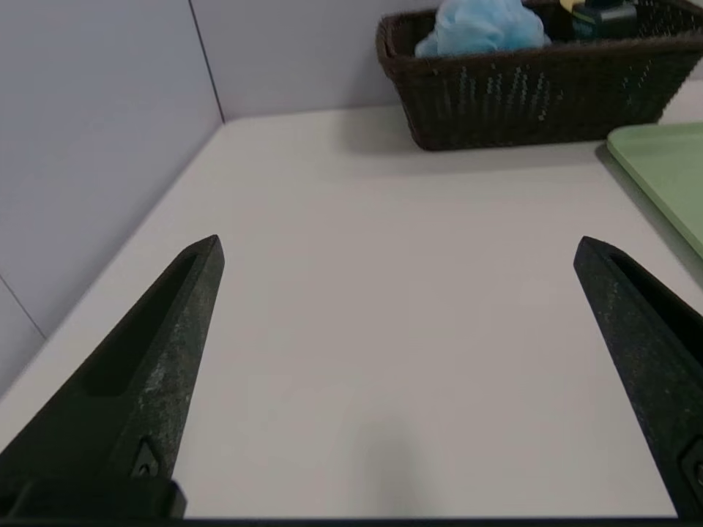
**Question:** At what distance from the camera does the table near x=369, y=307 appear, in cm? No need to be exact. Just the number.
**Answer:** 30

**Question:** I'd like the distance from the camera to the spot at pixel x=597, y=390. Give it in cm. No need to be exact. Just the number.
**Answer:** 23

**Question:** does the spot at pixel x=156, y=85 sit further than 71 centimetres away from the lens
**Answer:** no

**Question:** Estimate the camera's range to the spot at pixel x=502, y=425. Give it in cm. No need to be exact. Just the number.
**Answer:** 23

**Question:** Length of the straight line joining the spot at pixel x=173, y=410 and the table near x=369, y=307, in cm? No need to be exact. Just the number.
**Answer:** 22

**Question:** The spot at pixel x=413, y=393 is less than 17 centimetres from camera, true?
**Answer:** no

